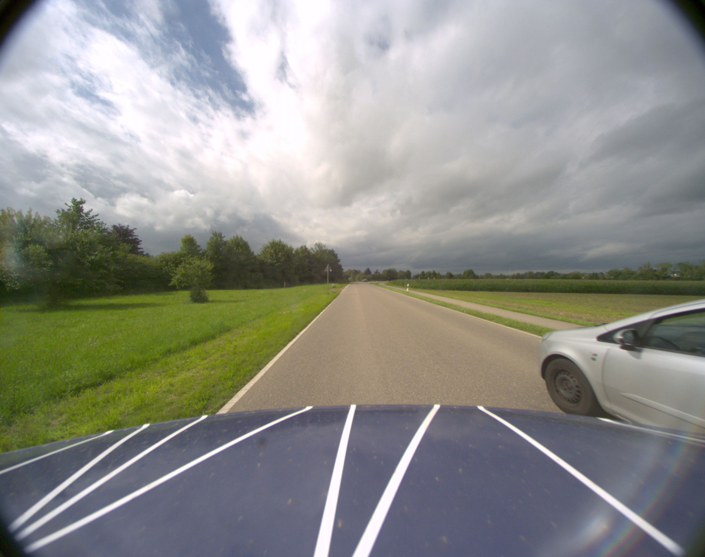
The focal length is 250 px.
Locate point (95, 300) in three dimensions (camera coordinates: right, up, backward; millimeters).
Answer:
(-25847, -1917, -24756)

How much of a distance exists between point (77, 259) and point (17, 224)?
15.8 m

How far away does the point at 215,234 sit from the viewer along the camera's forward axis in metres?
44.8

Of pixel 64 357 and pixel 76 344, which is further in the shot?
pixel 76 344

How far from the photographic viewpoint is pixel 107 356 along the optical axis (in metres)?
5.94

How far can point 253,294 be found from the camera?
1193 inches

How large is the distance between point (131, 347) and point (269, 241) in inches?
2015

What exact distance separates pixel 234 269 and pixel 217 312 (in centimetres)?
3650

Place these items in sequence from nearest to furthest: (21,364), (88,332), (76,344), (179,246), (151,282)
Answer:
(21,364) < (76,344) < (88,332) < (151,282) < (179,246)

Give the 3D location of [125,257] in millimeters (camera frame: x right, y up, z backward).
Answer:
(-30076, 3138, -32646)

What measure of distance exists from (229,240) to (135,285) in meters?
15.6

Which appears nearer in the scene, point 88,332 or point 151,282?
point 88,332

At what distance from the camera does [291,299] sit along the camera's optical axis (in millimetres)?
20502

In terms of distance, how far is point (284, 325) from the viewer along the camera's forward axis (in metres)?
9.36

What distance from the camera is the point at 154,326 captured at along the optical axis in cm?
985

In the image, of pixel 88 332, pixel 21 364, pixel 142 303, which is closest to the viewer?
pixel 21 364

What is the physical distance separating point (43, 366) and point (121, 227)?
50.2 meters

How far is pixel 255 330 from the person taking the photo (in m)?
9.15

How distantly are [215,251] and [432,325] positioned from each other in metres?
45.1

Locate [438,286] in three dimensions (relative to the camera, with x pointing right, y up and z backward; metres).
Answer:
(19.75, -1.30, -57.99)

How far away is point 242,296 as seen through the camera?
26634 millimetres

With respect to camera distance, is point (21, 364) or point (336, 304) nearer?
point (21, 364)

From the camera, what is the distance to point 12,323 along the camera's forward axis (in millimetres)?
12469
